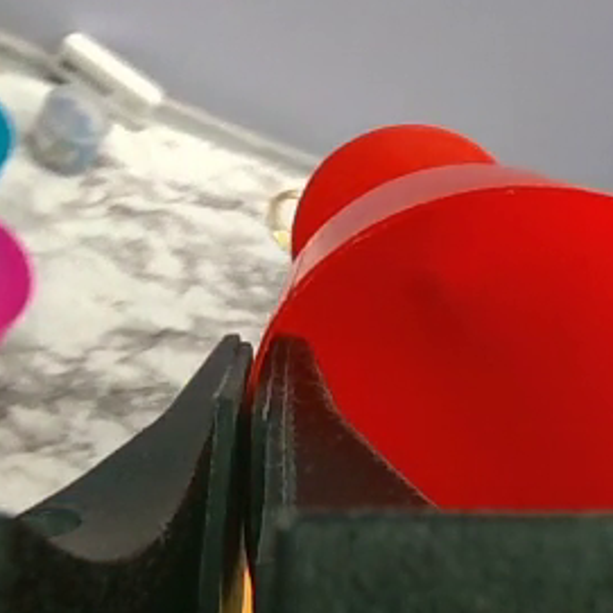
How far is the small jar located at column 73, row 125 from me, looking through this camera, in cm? 74.0
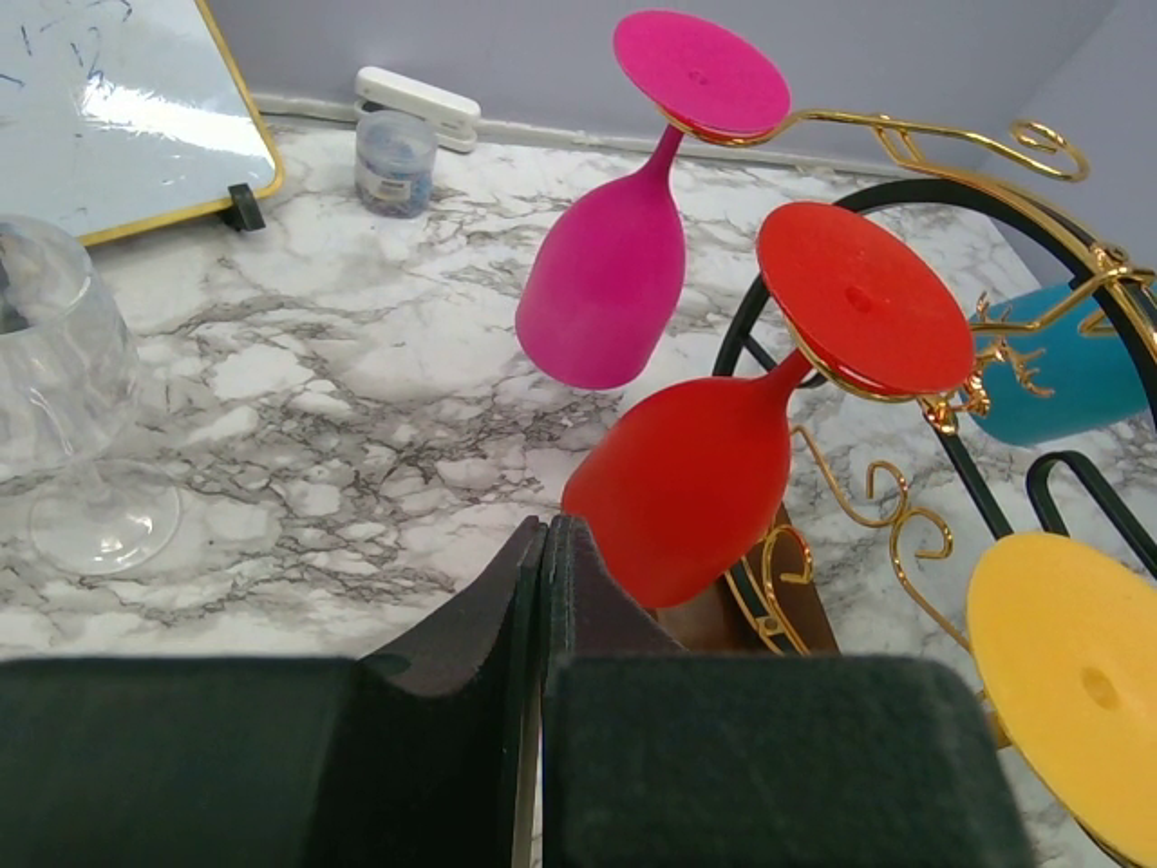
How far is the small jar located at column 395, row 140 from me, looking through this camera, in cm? 53.1
